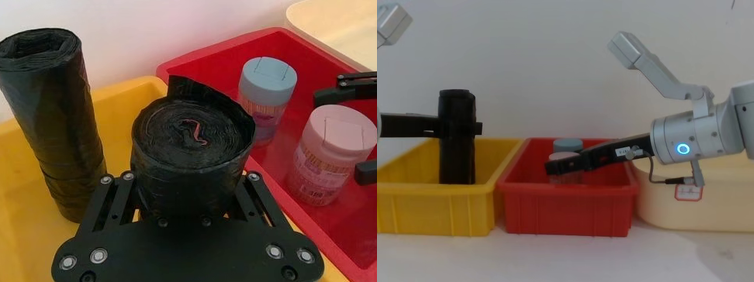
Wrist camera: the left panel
What's the minimum gripper opening that fits around the garbage bag near <189, 139> in cm? Number only.

4.7

